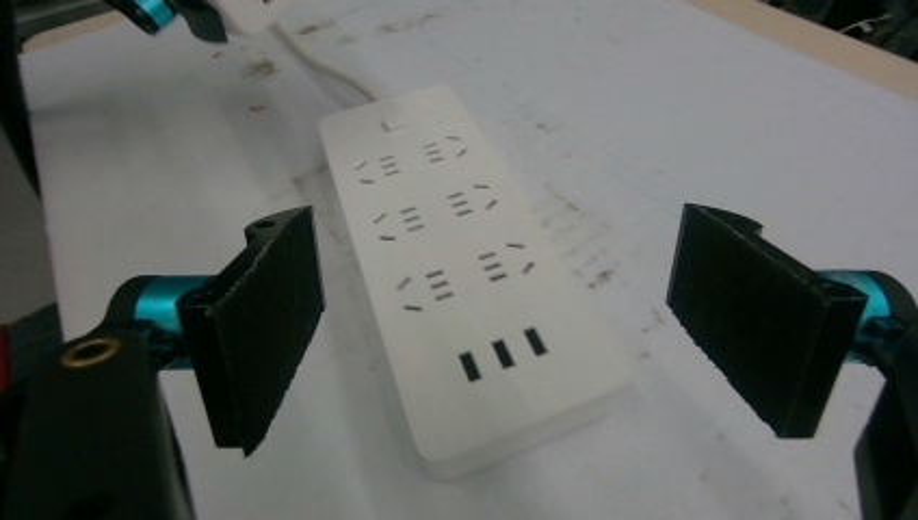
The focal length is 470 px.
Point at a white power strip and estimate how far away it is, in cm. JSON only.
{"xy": [507, 362], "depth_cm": 18.1}
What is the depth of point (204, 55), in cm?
39.9
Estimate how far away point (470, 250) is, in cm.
21.6
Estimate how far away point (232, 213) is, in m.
0.282
